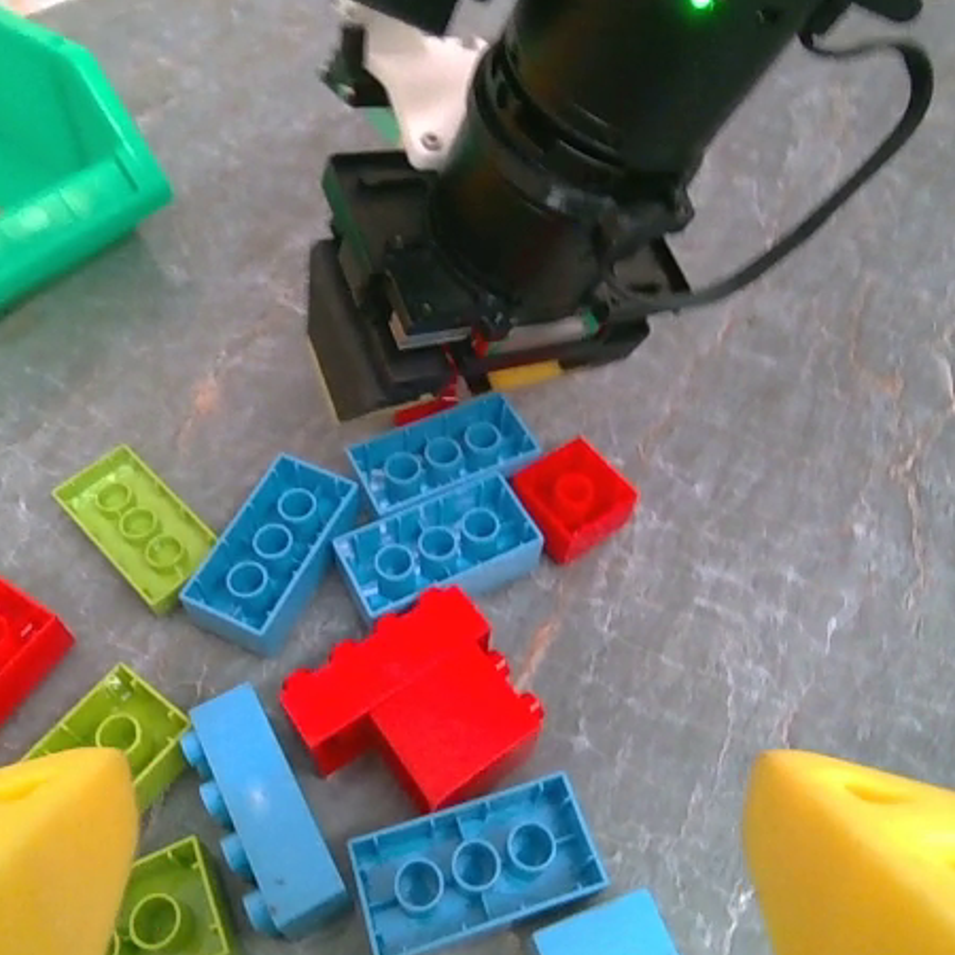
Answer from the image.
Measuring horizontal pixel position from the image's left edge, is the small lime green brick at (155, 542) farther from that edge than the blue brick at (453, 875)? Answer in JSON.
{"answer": "no"}
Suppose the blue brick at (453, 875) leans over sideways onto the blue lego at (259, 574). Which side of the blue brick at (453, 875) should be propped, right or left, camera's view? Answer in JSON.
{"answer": "left"}
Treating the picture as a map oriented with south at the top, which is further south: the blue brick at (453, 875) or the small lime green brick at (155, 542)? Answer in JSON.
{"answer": "the small lime green brick"}
